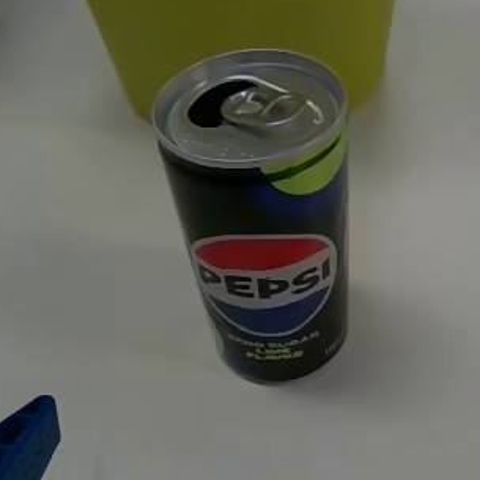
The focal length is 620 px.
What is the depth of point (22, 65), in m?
0.39
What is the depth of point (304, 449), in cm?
19.8
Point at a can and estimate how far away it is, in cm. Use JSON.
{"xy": [255, 170], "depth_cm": 14.9}
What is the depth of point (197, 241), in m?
0.17
